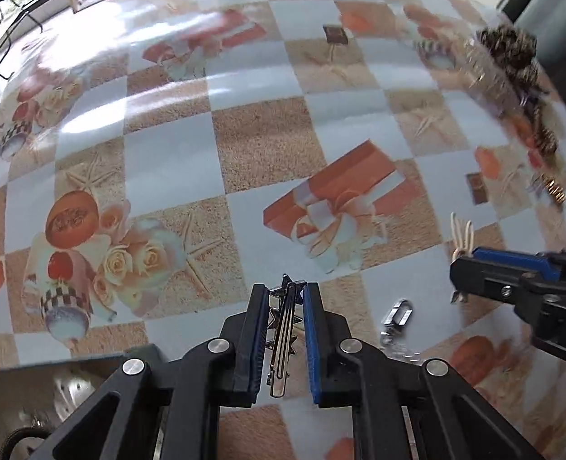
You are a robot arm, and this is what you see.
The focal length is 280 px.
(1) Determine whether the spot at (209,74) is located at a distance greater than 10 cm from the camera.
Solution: Yes
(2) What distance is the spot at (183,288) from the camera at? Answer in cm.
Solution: I'd estimate 15 cm.
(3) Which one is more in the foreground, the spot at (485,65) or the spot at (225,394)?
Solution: The spot at (225,394) is nearer.
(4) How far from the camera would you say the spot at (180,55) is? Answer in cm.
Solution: Estimated at 18 cm.
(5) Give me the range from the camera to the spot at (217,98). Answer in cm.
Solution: Its depth is about 18 cm.
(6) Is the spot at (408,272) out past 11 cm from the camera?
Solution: Yes
